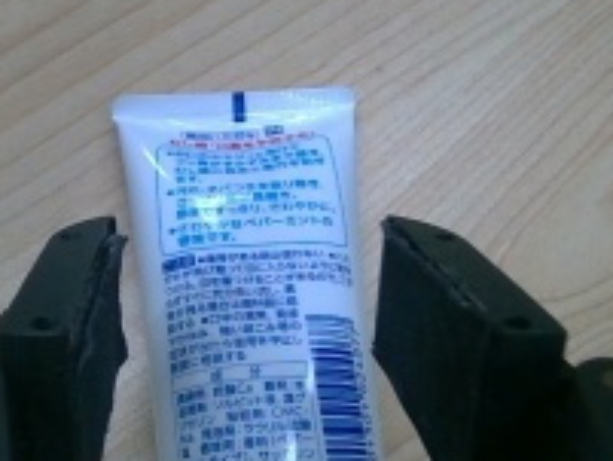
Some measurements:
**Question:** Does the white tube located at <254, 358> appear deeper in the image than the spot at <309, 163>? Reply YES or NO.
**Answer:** NO

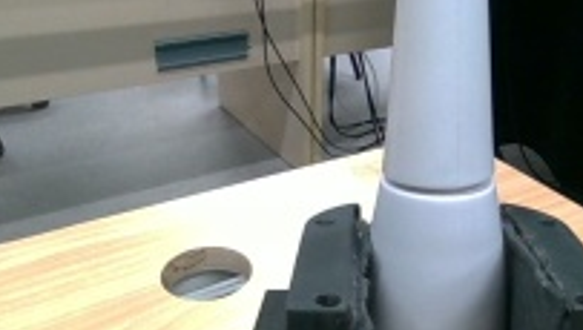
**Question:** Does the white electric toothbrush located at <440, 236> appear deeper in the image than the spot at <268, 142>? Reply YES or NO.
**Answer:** NO

